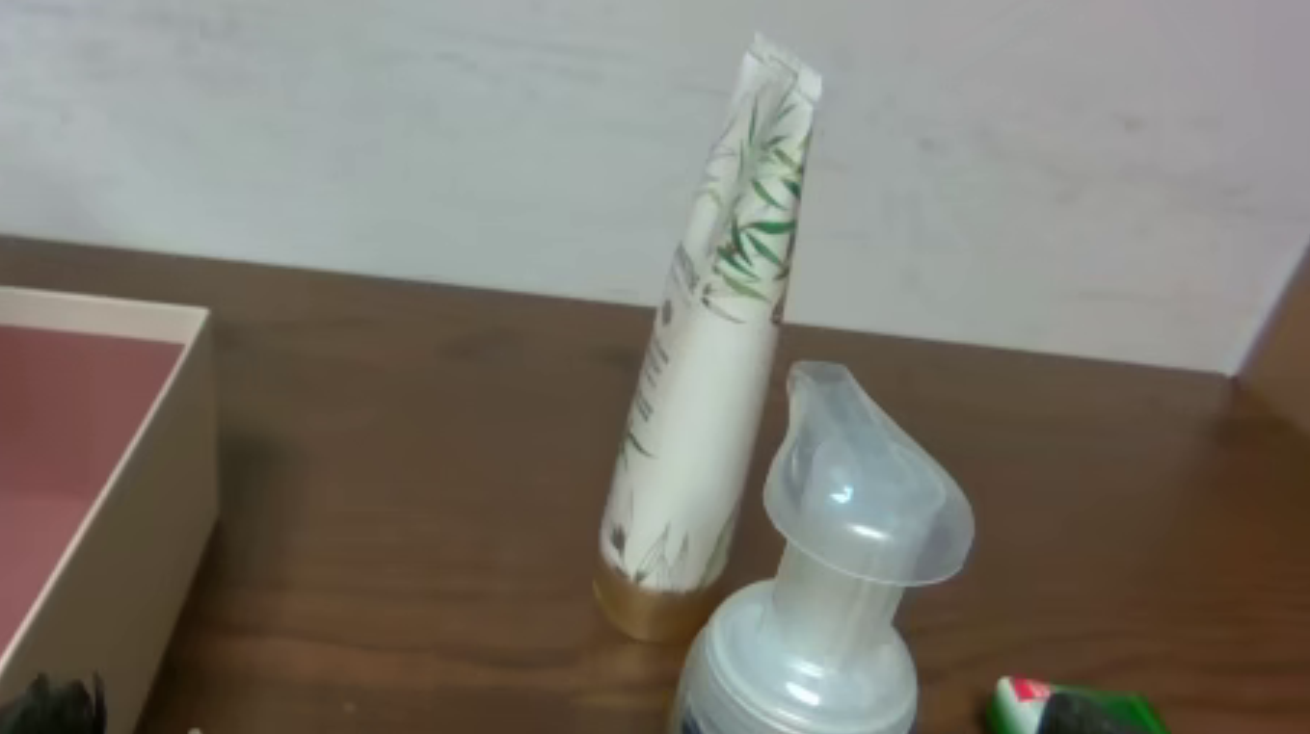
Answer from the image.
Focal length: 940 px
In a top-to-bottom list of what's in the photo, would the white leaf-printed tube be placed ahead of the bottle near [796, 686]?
yes

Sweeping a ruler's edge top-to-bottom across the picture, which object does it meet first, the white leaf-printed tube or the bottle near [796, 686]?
the white leaf-printed tube

